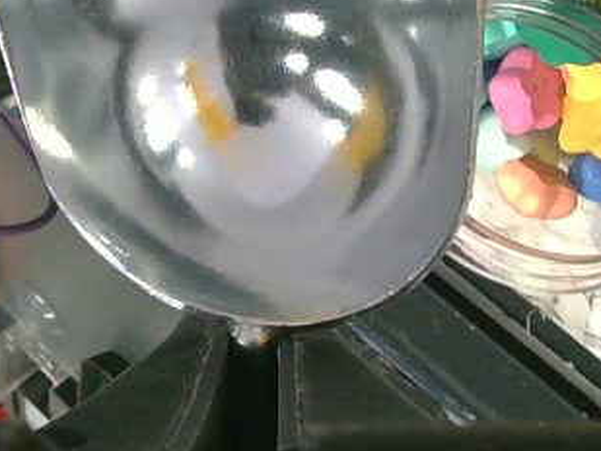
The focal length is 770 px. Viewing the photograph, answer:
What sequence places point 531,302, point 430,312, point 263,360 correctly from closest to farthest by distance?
point 263,360 < point 531,302 < point 430,312

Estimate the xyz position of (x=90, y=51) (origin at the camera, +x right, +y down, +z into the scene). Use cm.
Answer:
(-2.5, -2.1, 9.0)

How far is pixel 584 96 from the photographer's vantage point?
0.662 ft

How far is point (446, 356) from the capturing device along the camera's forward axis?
0.371 meters

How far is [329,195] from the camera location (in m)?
0.095

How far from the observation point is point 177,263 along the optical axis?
98 millimetres

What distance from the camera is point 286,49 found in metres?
0.088

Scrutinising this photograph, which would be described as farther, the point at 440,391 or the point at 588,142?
the point at 440,391

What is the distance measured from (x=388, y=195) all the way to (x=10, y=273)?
0.706 meters

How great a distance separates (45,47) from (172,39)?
1.6 cm

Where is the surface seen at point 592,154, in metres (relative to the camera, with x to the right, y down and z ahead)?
(0.083, -0.020, 0.217)

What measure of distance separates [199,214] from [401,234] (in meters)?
0.025

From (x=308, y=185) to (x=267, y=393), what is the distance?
2.6 centimetres

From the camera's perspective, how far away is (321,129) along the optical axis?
0.301 feet

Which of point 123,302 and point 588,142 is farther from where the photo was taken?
point 123,302

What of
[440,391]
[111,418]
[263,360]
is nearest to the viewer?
[111,418]

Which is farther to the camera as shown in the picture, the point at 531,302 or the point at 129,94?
the point at 531,302

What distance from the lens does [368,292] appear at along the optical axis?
9.7cm

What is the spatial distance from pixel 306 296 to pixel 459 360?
28.3 centimetres

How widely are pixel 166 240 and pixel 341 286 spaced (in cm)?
2.3

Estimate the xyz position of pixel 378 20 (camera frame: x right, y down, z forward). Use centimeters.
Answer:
(0.9, -2.3, 8.6)

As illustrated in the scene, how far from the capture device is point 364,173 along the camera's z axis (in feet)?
0.307

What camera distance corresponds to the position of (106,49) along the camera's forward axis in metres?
0.090
